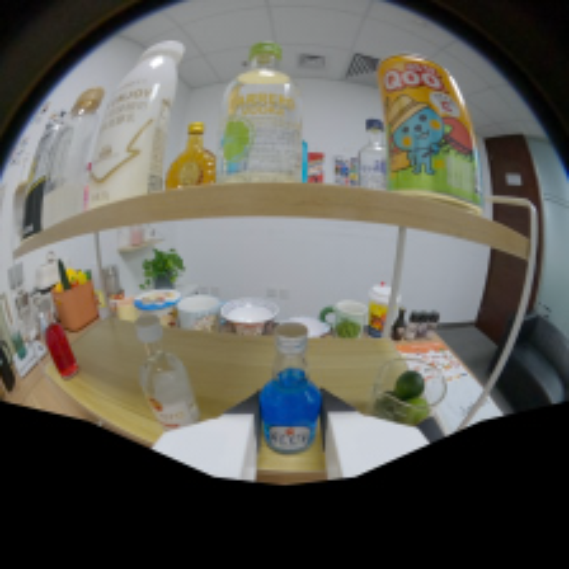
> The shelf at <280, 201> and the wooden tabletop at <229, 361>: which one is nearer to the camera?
It looks like the shelf is nearer.
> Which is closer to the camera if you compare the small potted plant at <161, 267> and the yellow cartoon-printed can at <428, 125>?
The yellow cartoon-printed can is the nearer one.
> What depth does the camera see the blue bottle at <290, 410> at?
10 centimetres.
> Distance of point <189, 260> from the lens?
199 centimetres.
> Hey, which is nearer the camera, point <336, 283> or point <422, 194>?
point <422, 194>
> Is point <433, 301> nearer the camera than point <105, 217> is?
No
